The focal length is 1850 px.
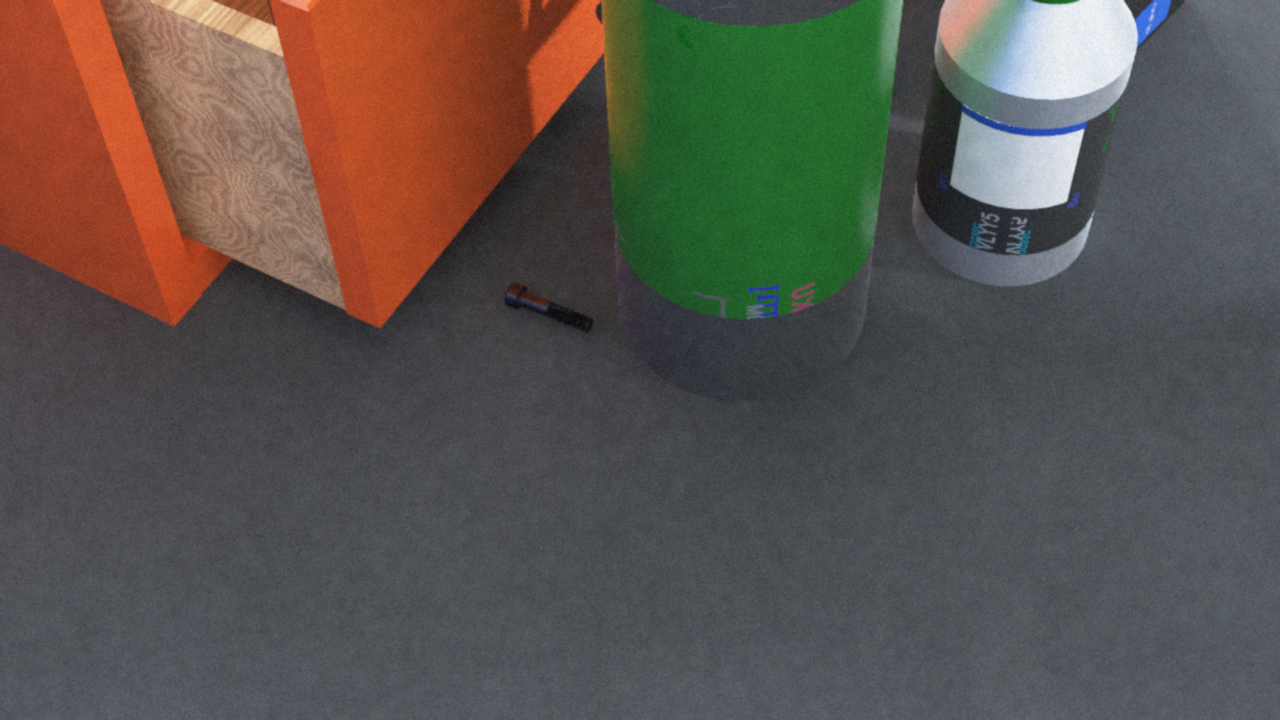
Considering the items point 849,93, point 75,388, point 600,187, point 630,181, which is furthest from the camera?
point 600,187

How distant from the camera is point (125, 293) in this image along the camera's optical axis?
570mm

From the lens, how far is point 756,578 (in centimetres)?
51.2

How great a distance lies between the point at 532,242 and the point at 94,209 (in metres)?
0.13

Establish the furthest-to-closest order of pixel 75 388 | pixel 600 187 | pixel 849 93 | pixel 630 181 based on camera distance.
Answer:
1. pixel 600 187
2. pixel 75 388
3. pixel 630 181
4. pixel 849 93

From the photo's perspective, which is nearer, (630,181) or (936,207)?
(630,181)

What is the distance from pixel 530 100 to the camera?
22.75 inches

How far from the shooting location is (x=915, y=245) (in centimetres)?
58.2

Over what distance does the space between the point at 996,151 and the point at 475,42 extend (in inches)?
5.97

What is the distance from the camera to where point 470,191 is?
0.56 metres

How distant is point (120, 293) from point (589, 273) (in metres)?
0.14

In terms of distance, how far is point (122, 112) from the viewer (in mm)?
505

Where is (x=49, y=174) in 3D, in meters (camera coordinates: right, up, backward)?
(-0.171, 0.054, -0.536)

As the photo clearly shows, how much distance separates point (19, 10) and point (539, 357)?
0.583 ft

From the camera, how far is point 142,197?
529 millimetres

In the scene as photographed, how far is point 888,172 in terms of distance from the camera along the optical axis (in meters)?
0.60

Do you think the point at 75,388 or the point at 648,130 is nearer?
the point at 648,130

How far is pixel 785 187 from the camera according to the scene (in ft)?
1.55

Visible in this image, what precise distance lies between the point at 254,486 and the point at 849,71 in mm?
212

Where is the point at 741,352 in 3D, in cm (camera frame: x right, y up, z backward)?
(2.9, 0.2, -52.8)

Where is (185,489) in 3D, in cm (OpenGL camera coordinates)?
(-13.1, -3.7, -53.4)

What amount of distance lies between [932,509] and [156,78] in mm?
248

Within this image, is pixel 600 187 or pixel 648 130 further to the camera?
pixel 600 187
